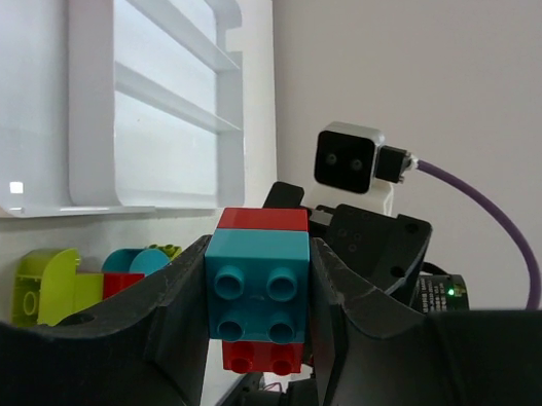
**Question:** Could you estimate how far pixel x=362, y=245 is from the camera, in cm?
**Answer:** 23.9 centimeters

**Question:** Depth estimate for pixel x=5, y=311, please. (Unit: cm)
**Answer:** 23.2 centimeters

**Question:** Give me the depth of pixel x=322, y=124. (Unit: cm)
**Answer:** 82.7 centimeters

**Question:** How far from pixel x=157, y=337 is pixel x=322, y=124, in cm?
**Answer:** 78.5 centimeters

**Question:** Please tell me the depth of pixel x=318, y=104 as seen from the camera. (Unit: cm)
**Answer:** 82.9 centimeters

**Question:** which is deeper pixel x=157, y=337 or pixel x=426, y=82
**Answer:** Pixel x=426, y=82

**Question:** Depth estimate for pixel x=353, y=192, please. (Unit: cm)
**Answer:** 27.7 centimeters

**Question:** distance pixel x=353, y=192 and pixel x=318, y=104
(Unit: cm)
**Answer:** 58.7 centimeters

